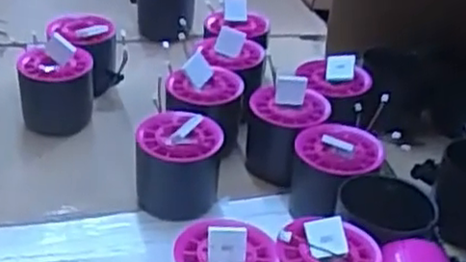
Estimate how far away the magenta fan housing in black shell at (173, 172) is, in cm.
48.0
